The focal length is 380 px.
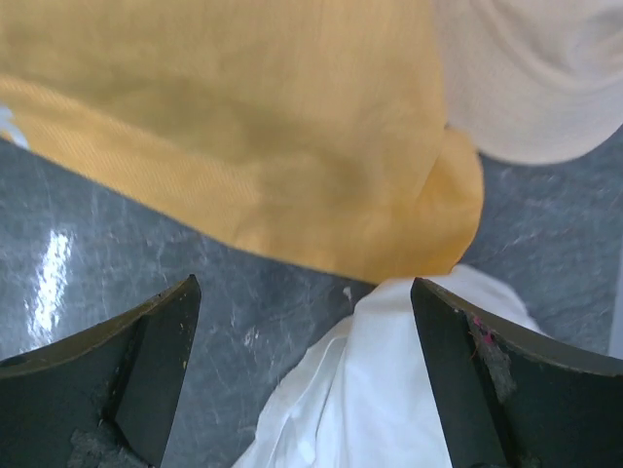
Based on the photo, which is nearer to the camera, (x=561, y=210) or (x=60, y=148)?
(x=60, y=148)

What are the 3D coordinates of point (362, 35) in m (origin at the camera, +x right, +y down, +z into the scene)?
(0.033, -0.122, 0.233)

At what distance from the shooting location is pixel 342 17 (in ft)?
0.752

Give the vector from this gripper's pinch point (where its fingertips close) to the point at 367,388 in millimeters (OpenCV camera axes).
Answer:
(34, 65, 64)

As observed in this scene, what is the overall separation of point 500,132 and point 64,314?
12.19 inches

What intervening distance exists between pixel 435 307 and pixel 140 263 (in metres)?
0.182

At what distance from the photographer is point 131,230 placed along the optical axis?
0.233 metres

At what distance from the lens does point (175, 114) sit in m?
0.224

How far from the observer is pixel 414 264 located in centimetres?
26.0

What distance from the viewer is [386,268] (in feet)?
0.848

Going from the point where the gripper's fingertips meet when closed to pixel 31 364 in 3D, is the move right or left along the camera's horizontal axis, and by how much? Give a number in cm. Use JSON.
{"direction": "left", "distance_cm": 5.0}

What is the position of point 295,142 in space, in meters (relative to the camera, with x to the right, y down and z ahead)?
(-0.009, -0.058, 0.239)

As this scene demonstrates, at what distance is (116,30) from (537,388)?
24.9 cm

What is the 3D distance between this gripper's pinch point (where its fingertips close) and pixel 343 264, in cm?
11.1

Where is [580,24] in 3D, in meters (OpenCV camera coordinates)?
(0.148, -0.115, 0.207)

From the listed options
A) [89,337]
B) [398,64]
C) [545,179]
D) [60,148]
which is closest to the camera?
[89,337]

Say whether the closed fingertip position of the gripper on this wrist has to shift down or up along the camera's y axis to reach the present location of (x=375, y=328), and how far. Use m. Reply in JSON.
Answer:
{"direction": "down", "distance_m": 0.031}

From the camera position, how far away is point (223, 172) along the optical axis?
235 millimetres

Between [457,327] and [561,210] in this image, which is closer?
[457,327]

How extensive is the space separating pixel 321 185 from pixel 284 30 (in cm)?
9.5

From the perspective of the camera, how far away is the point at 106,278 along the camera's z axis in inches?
9.02

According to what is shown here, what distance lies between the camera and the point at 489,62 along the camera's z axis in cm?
23.9

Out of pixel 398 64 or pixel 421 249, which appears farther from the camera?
pixel 421 249

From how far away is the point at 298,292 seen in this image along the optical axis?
0.830 feet

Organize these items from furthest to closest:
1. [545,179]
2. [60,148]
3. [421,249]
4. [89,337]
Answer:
[545,179]
[421,249]
[60,148]
[89,337]

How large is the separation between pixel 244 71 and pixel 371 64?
0.078 meters

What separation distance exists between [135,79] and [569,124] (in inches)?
11.60
